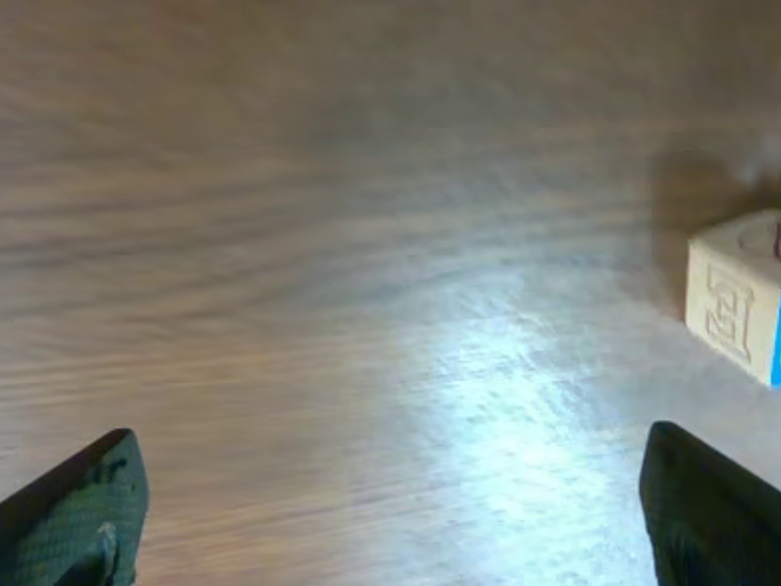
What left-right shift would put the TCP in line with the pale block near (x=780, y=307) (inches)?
Right by 3.5 inches.
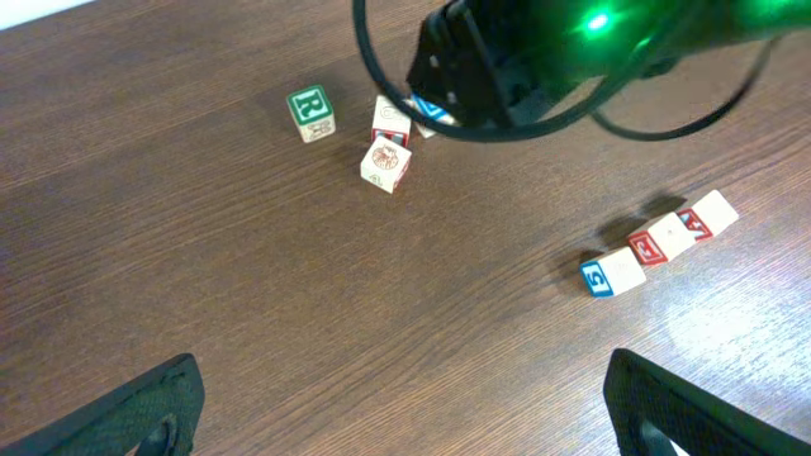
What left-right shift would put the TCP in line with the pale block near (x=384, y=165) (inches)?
Left by 0.7 inches.
